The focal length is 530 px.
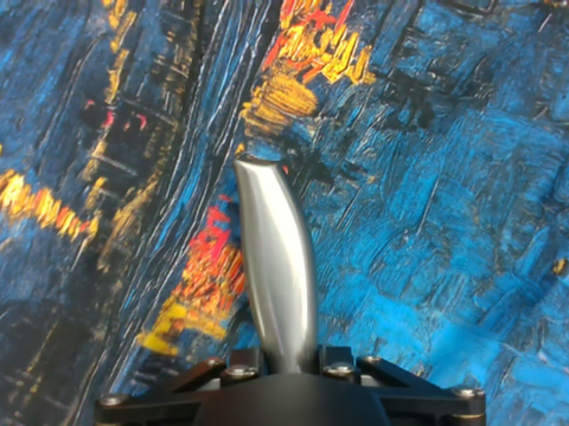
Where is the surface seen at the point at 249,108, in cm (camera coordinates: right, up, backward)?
(-1.8, 5.4, -27.5)

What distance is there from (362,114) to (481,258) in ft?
0.314

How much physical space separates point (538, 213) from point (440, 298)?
0.065 m

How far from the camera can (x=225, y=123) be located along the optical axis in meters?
0.276

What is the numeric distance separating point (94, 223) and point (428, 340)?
0.184m

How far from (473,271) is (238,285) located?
121 mm

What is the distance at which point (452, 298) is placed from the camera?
0.894ft

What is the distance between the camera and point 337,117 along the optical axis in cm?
27.2

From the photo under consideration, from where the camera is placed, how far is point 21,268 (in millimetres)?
291

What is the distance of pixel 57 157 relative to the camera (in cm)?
28.4

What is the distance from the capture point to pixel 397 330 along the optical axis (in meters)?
0.276

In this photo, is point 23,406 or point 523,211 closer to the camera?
point 523,211

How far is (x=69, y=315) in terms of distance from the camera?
0.290 meters

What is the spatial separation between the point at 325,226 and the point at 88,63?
148 millimetres

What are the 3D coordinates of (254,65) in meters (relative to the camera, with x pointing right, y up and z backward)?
(-0.015, 0.075, -0.273)

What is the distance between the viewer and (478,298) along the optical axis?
272 millimetres

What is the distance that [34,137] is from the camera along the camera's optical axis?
0.932 feet

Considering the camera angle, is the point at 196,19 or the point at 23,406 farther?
the point at 23,406

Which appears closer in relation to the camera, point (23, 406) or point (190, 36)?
point (190, 36)

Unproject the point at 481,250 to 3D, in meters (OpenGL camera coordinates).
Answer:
(0.100, -0.019, -0.270)

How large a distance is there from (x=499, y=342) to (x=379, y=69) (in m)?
0.153
